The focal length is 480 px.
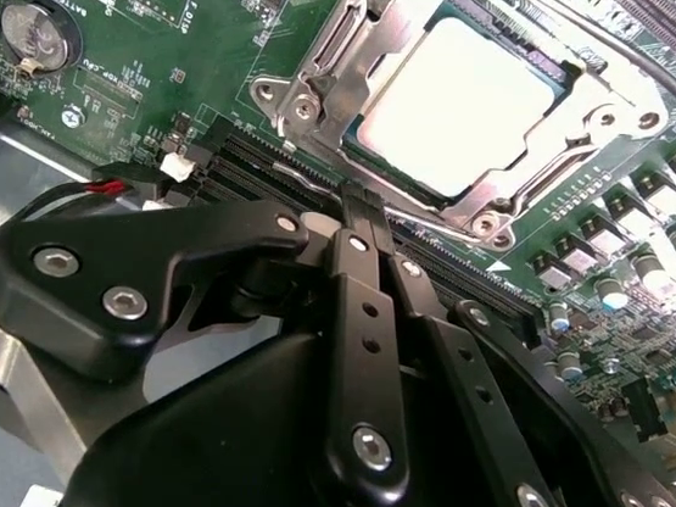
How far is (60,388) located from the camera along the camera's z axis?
0.065 meters

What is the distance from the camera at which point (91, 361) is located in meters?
0.067

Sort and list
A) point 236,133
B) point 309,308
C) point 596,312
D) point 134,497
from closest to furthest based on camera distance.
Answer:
point 134,497 → point 309,308 → point 236,133 → point 596,312

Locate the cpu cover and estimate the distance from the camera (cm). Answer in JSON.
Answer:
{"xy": [348, 59], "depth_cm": 12.8}

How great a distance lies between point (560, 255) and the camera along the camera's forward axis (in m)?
0.165

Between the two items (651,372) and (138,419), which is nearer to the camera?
(138,419)

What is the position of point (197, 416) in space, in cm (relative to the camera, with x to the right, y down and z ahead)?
(-1.9, 2.2, 6.4)

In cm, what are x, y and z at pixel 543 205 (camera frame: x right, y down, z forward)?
(6.7, -1.6, 15.9)

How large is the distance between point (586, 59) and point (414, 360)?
0.296 feet

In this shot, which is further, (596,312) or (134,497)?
(596,312)

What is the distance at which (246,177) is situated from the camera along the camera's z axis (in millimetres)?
160

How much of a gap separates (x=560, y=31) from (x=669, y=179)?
59 mm

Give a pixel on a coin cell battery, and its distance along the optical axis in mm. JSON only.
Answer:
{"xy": [38, 33], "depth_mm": 135}

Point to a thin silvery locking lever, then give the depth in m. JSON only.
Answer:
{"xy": [623, 49], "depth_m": 0.123}

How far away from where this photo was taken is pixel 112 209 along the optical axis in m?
0.172

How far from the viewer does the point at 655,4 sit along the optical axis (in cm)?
11.5

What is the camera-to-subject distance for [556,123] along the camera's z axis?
0.133m

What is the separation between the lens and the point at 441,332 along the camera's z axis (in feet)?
0.324

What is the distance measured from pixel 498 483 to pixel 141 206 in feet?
0.495

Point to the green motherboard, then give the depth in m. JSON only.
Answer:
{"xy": [172, 21], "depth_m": 0.134}

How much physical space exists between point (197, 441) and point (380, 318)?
0.141 feet
